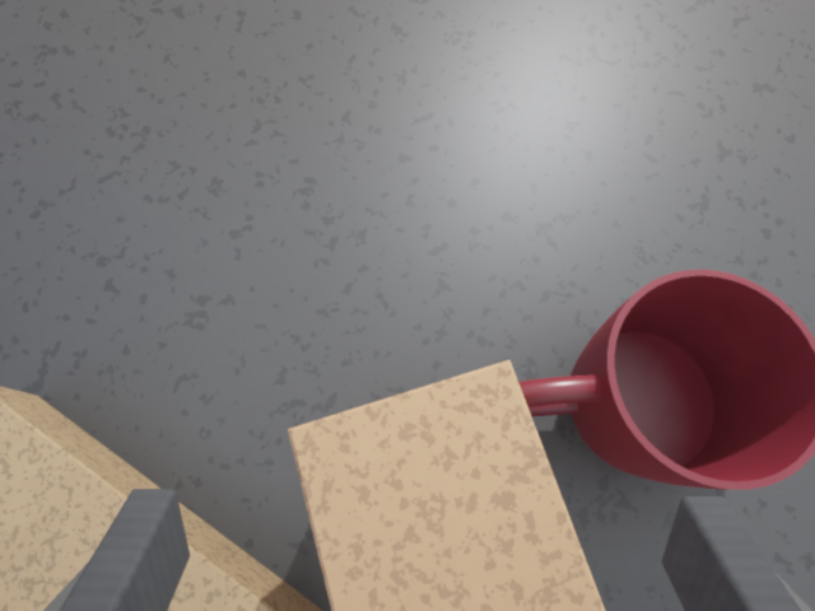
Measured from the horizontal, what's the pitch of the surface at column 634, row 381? About 0 deg
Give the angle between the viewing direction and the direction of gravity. About 18 deg
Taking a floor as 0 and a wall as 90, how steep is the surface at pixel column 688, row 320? About 84 deg
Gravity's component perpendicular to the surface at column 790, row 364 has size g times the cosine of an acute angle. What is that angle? About 88 deg
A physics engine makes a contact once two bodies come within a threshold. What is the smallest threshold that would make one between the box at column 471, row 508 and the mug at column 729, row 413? About 0.006 m
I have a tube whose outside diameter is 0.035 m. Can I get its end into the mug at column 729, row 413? Yes
